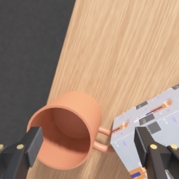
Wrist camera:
Of the two, the point at [44, 46] and the point at [143, 38], which is closest to the camera?

The point at [143, 38].

camera to the point at [112, 170] distance pls

31.8 cm.

what is distance of the mug near [69, 130] to the camera

31.4 cm.

